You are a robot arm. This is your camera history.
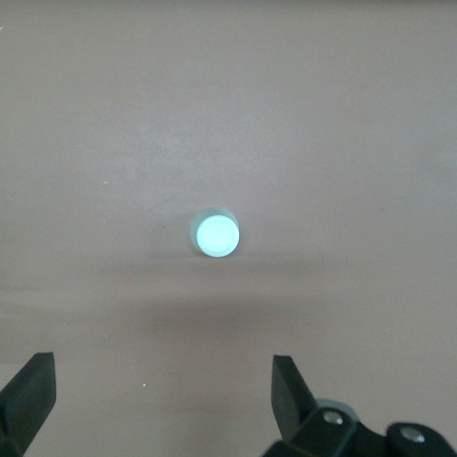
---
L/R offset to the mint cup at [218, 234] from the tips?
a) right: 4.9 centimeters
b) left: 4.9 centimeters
a
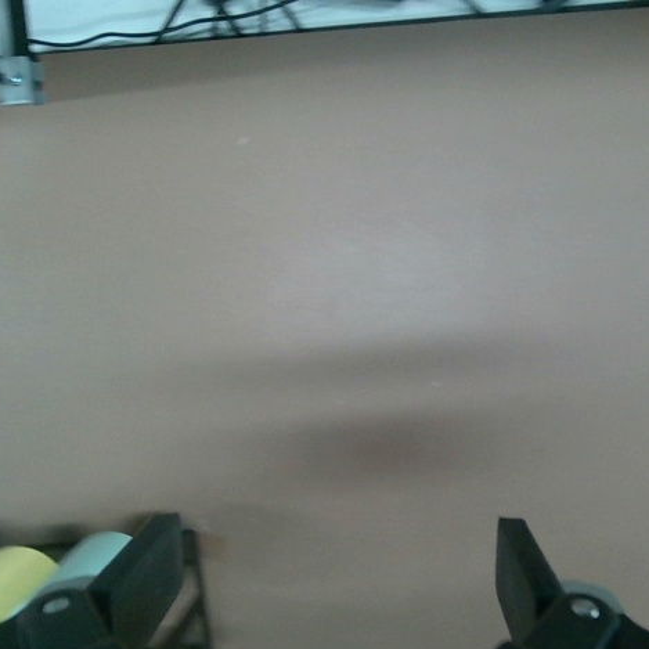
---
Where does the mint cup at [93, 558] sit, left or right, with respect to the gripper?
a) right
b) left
b
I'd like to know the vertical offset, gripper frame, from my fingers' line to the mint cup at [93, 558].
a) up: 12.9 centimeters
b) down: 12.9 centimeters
b
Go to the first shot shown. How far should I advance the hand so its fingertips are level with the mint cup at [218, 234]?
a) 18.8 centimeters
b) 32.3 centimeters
b
